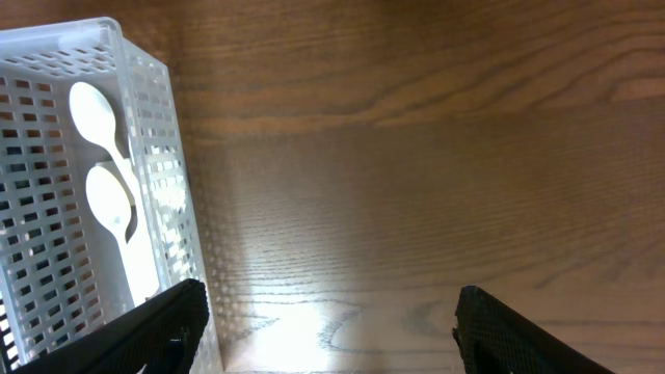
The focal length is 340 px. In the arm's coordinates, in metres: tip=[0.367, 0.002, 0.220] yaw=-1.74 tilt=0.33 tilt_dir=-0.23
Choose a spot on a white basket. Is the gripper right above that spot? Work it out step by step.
White basket: pixel (63, 281)
Spot straight below the gripper: (325, 198)
Offset right in the image: about -0.230 m
Offset up in the image: about -0.069 m
Image right, in the arm's axes = (cos(yaw), sin(yaw)) = (cos(-1.74), sin(-1.74)) = (-0.168, -0.986)
Image up, in the arm's axes = (-sin(yaw), cos(yaw)) = (0.986, -0.168)
Move = offset right * image right + offset up * image up = -0.230 * (-0.168, -0.986) + (-0.069) * (0.986, -0.168) = (-0.029, 0.238) m
Target = tip + move = (0.367, 0.002) + (-0.029, 0.238) = (0.338, 0.240) m
Length of the move = sqrt((-0.029)^2 + 0.238^2) = 0.240 m
Lined up (within 0.02 m)? 0.240 >= 0.02, so no
